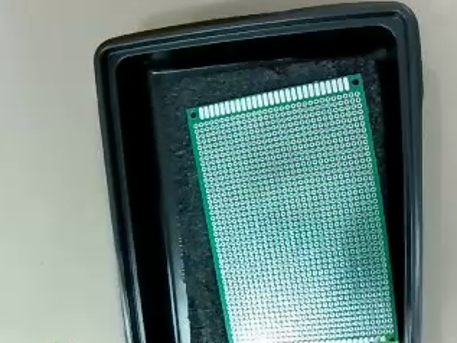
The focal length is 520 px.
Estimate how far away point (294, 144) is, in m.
0.217
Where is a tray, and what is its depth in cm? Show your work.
Position in the image: (118, 215)
Edges: (116, 239), (421, 219)
Apparent size = sqrt((421 - 116)^2 + (239 - 219)^2) = 306 px
Physical size ≈ 13.3 cm
Depth = focal length * physical size / apparent size = 520 * 13.3 / 306 = 22.6 cm
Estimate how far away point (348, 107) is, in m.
0.207
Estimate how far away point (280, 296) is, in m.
0.231
